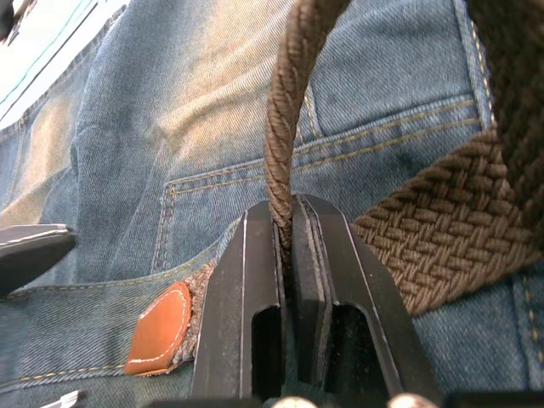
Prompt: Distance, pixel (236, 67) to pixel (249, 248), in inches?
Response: 6

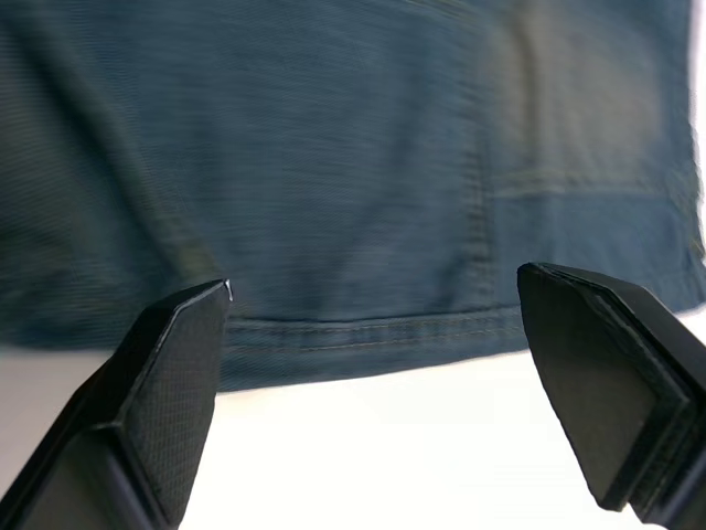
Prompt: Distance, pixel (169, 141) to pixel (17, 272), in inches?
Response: 2

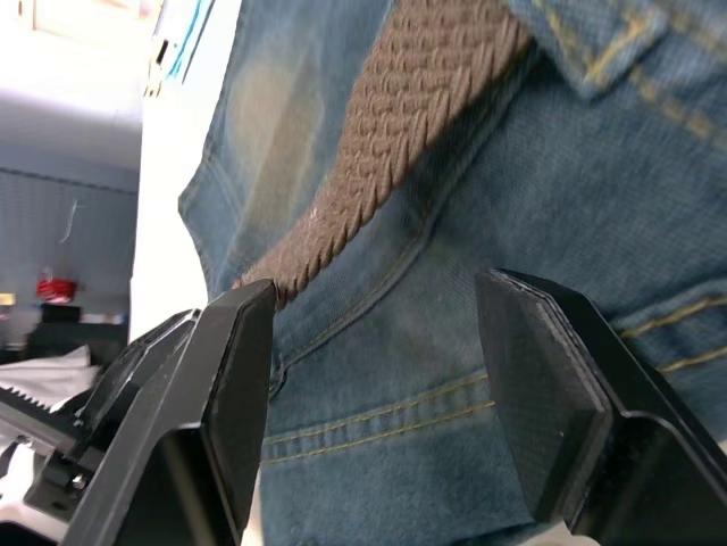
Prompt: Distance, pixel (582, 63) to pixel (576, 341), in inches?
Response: 2

